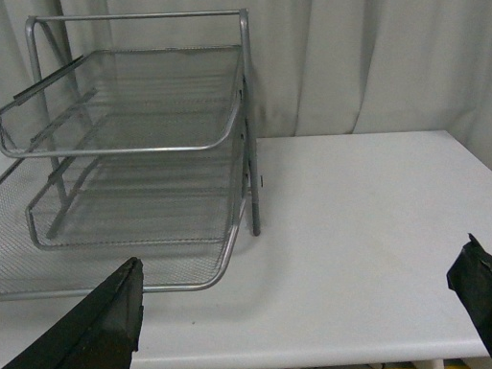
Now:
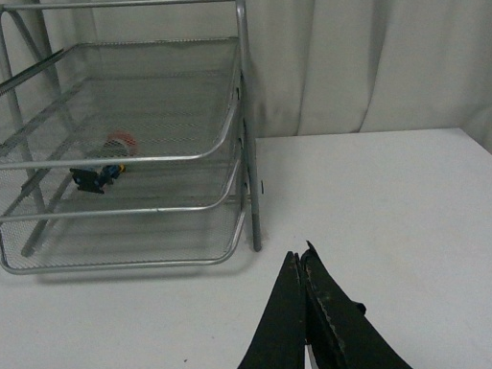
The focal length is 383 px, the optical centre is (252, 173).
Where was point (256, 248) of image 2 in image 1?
[255, 233]
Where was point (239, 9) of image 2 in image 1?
[242, 21]
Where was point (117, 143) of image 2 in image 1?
[131, 137]
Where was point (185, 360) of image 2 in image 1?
[193, 323]
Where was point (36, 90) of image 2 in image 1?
[61, 92]
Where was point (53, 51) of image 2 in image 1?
[73, 57]
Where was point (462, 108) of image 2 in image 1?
[447, 112]
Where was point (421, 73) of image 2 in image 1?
[408, 79]
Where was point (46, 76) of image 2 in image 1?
[69, 79]
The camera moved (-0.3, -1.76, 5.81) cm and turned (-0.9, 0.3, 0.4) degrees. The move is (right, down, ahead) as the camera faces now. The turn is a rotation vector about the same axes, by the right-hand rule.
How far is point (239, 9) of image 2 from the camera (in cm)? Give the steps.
In image 1: (242, 21)
Lens distortion: small
With the camera's turn undone = (242, 21) rotated by (0.9, -0.3, -0.4) degrees = (239, 14)
Parallax in y = 14 − 9 = 5 px, too small to triangulate
Depth by eye ≈ 39.6 cm
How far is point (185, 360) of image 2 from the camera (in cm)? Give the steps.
In image 1: (193, 323)
Lens distortion: small
With the camera's turn undone = (193, 323) rotated by (0.9, -0.3, -0.4) degrees = (192, 317)
Parallax in y = 317 − 360 = -43 px
Pixels from centre = 317 − 173 = 144 px
Depth = (focal length × move down − pixels from centre × move ahead) ÷ parallax = (383 × (-1.76) − 144 × 5.81) ÷ (-43) = (-674.08 − 836.64) ÷ (-43) = -1510.72 ÷ (-43) = 35.1 cm
